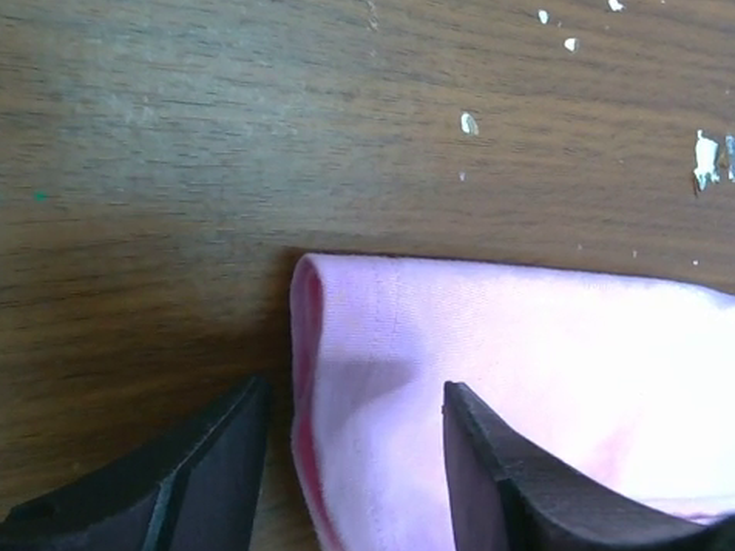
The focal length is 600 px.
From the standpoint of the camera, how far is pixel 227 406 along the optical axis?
0.12m

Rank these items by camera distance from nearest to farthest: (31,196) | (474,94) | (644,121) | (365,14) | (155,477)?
(155,477) → (31,196) → (365,14) → (474,94) → (644,121)

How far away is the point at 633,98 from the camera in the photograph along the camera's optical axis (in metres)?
0.19

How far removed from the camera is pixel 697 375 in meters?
0.24

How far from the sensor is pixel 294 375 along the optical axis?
151 mm

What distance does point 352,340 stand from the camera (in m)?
0.15

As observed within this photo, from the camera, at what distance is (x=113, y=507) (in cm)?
7.3

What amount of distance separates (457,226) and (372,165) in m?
0.03

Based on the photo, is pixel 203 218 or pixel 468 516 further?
pixel 203 218

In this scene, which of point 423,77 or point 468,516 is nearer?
point 468,516

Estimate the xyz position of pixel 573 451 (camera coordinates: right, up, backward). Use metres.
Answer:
(0.072, -0.061, -0.206)

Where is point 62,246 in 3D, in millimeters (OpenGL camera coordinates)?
(-61, 6, -121)

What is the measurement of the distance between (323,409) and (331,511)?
0.03 meters

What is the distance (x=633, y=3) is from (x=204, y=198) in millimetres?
144

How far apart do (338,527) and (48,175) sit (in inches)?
4.19

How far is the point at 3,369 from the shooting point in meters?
0.12

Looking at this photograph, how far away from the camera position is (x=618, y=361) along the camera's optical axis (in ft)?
0.68

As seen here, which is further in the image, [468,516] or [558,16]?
[558,16]

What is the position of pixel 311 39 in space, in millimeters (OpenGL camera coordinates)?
(-12, 53, -136)

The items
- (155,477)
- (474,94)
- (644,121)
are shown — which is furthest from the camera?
(644,121)

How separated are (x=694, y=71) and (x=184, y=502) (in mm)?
212

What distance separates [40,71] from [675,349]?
0.22 metres

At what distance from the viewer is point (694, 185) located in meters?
0.22
